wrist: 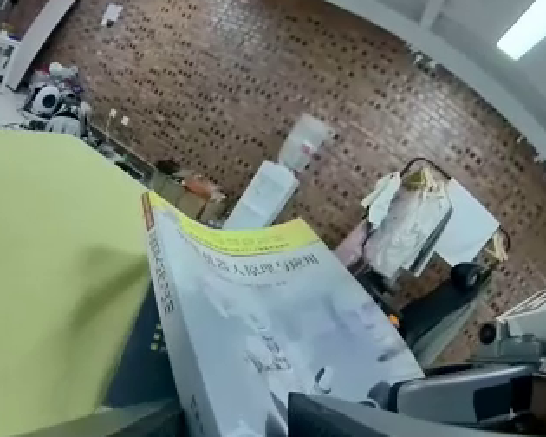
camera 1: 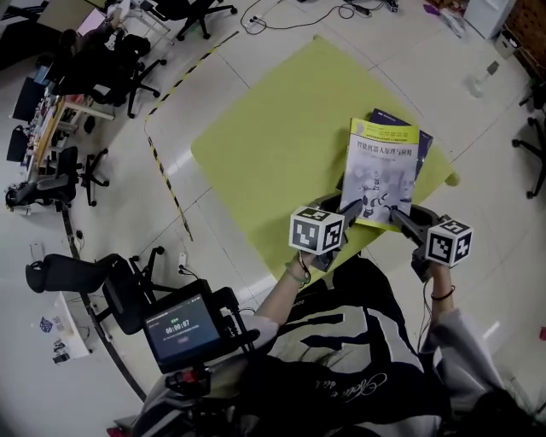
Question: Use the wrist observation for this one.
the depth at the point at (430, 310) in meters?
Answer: 1.45 meters

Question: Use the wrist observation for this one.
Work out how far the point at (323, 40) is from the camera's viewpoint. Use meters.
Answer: 2.34 meters

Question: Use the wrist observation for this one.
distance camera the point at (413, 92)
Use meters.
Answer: 2.21 meters

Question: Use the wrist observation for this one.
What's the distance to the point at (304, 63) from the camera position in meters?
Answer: 2.38 meters

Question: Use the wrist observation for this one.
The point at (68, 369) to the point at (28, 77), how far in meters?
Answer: 4.95 meters

